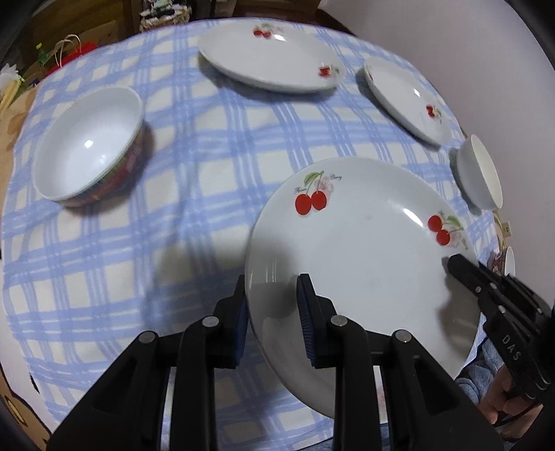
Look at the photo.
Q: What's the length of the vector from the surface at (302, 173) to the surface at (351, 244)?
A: Around 2.4 in.
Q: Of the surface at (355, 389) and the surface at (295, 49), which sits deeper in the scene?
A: The more distant is the surface at (295, 49).
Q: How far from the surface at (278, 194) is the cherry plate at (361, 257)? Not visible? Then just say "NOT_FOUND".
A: Straight line: 2.9 in.
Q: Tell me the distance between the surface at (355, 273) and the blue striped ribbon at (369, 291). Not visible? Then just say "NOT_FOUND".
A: NOT_FOUND
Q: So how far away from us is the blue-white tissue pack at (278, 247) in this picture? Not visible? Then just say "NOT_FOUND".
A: NOT_FOUND
